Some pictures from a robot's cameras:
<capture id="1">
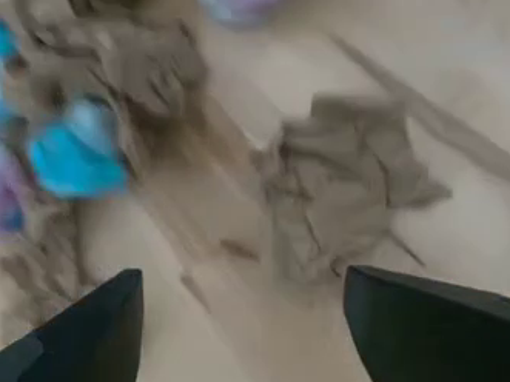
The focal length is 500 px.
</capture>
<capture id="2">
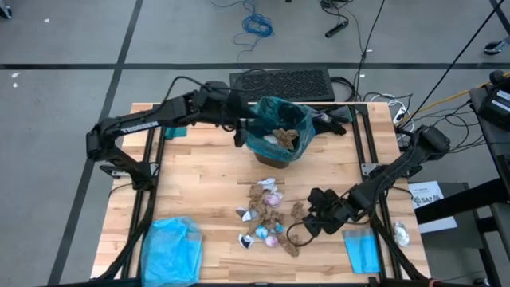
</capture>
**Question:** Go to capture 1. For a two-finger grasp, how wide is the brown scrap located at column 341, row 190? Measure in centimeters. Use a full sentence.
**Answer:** The width across the brown scrap located at column 341, row 190 works out to 5.8 cm.

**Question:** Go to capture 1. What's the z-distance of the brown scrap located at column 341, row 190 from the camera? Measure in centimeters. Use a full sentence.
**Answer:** From where the picture was taken, the brown scrap located at column 341, row 190 is about 18.1 cm away.

